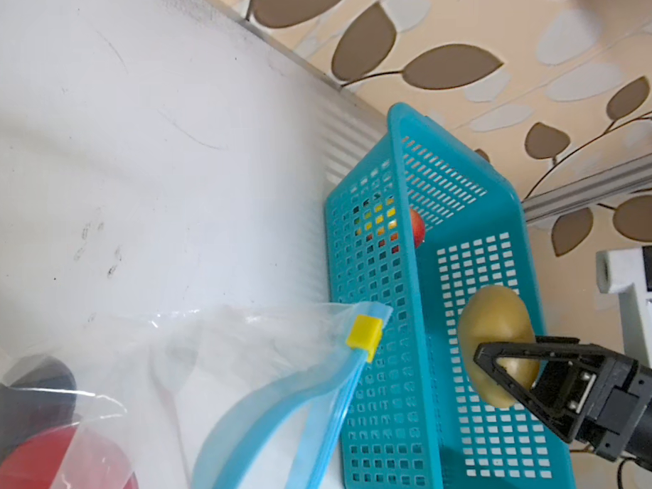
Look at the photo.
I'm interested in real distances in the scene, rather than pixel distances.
Q1. how far between pixel x=112, y=20 and pixel x=425, y=163
Use a full sentence.
A1. The direct distance between pixel x=112, y=20 and pixel x=425, y=163 works out to 12.7 inches.

Q2. What's the depth of pixel x=549, y=55 in this frame? Use a full sentence.
A2. The camera depth at pixel x=549, y=55 is 26.7 inches.

Q3. I need the actual distance from pixel x=532, y=293 to pixel x=385, y=25, not the on-screen one. Use a full sentence.
A3. Pixel x=532, y=293 and pixel x=385, y=25 are 12.5 inches apart.

Q4. Of pixel x=112, y=20 and pixel x=512, y=50, which has the smaller depth? Use a full sentence.
A4. Between pixel x=112, y=20 and pixel x=512, y=50, the one closer to the camera is pixel x=112, y=20.

Q5. Depth of pixel x=425, y=163 from the viewer? Use a full sentence.
A5. The depth of pixel x=425, y=163 is 20.9 inches.

